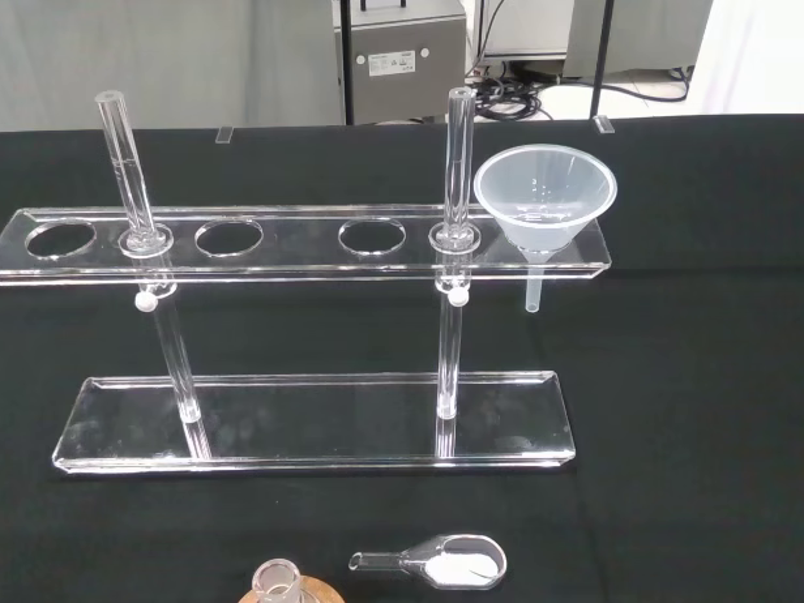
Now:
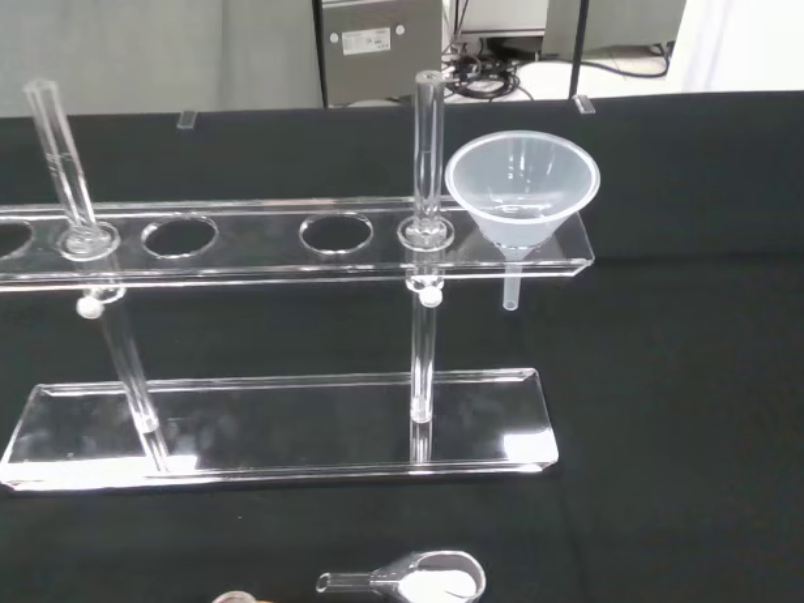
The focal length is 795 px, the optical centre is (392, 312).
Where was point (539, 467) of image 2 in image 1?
[557, 463]
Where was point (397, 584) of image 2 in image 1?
[424, 564]
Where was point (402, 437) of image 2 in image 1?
[428, 433]
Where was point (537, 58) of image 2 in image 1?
[558, 81]
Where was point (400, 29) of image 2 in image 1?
[424, 52]
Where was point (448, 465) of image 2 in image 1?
[471, 458]
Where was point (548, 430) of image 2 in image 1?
[566, 428]
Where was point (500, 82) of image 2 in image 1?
[522, 105]
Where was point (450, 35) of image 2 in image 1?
[474, 58]
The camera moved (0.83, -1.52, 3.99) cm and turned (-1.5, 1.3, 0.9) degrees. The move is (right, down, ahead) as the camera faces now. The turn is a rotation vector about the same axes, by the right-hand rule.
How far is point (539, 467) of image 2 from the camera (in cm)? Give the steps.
Same point in image 1: (557, 463)
Lens distortion: small
With the camera's turn undone = (557, 463) rotated by (1.5, -1.3, -0.9) degrees = (540, 438)
Shift in y = 438 - 467 = -29 px
Pixels from centre = 438 - 312 = 126 px
Depth = (focal length * move down - pixels from centre * move ahead) / shift = (795 * (-1.52) - 126 * 3.99) / (-29) = (-1208.4 - 502.74) / (-29) = -1711.14 / (-29) = 59.0 cm
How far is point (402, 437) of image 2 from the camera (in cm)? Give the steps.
Same point in image 1: (428, 433)
Lens distortion: small
With the camera's turn undone = (428, 433) rotated by (1.5, -1.3, -0.9) degrees = (412, 411)
Shift in y = 411 - 437 = -26 px
Pixels from centre = 411 - 312 = 99 px
Depth = (focal length * move down - pixels from centre * move ahead) / shift = (795 * (-1.52) - 99 * 3.99) / (-26) = (-1208.4 - 395.01) / (-26) = -1603.41 / (-26) = 61.7 cm
